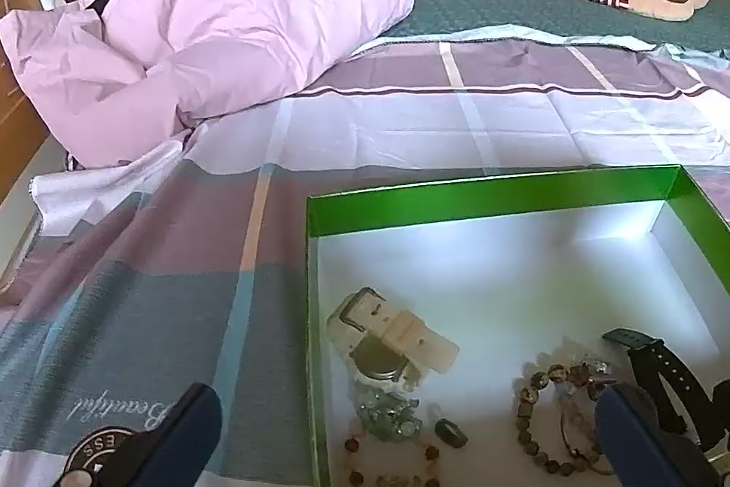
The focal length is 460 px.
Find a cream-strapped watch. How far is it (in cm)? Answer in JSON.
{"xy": [396, 336], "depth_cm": 23.4}
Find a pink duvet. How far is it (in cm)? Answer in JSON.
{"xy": [220, 19], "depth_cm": 45.3}
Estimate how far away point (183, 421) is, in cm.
8.7
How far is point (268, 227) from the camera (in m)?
0.36
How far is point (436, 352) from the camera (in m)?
0.23
